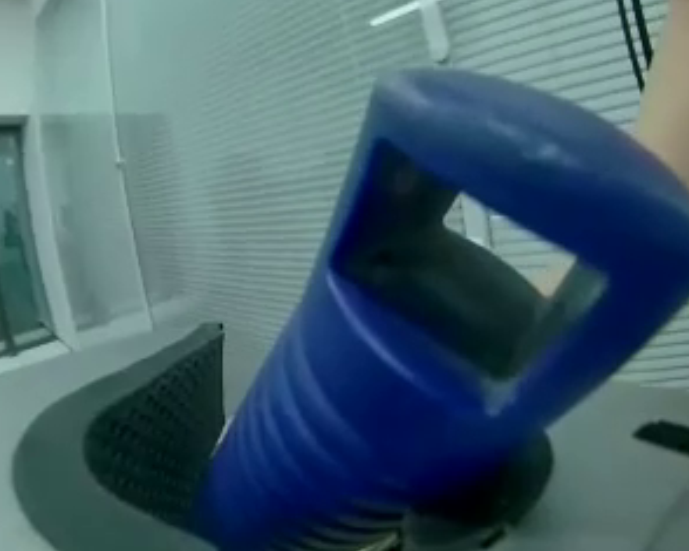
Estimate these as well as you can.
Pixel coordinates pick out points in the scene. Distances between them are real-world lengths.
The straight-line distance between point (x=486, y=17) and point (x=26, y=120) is 126.7 inches.
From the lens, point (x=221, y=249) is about 43.0 inches away.
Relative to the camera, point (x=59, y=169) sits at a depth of 68.1 inches.
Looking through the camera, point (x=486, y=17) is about 21.2 inches away.
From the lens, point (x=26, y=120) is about 76.5 inches away.
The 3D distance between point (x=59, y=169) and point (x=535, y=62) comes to 97.2 inches.
